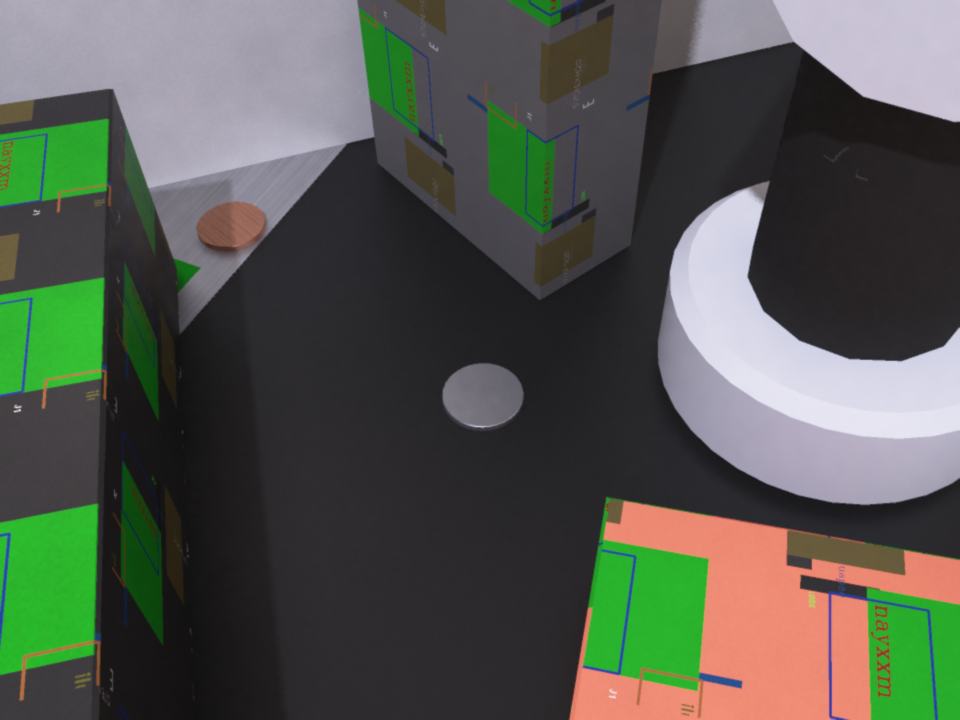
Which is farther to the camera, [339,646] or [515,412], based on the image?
[515,412]

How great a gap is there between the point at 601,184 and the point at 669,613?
0.416 feet

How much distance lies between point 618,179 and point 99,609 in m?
0.179

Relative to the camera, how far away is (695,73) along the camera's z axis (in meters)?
0.362

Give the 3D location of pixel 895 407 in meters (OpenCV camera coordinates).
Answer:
(0.091, 0.010, 0.218)

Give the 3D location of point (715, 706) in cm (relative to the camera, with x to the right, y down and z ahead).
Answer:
(4.3, 6.3, 17.9)

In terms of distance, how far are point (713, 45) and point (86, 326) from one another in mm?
256

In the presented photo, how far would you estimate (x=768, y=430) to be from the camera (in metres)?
0.229

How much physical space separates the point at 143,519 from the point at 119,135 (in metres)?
0.104

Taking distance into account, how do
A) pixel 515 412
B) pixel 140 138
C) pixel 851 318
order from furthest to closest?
pixel 140 138 → pixel 515 412 → pixel 851 318

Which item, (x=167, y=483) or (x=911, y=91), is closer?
(x=911, y=91)

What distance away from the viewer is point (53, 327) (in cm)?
19.7

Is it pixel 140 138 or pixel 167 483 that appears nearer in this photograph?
pixel 167 483

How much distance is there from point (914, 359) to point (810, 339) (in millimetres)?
24

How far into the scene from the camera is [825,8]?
16.3 centimetres

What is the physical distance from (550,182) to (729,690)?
5.26 inches

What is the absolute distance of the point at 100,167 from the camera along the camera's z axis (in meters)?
0.229

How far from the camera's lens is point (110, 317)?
202 mm

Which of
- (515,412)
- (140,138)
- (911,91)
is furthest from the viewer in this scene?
(140,138)

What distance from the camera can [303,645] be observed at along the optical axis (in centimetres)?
22.2

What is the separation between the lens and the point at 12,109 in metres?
0.245

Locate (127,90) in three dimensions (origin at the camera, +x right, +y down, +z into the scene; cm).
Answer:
(-10.6, -8.1, 29.8)

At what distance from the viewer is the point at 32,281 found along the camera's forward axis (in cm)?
20.6
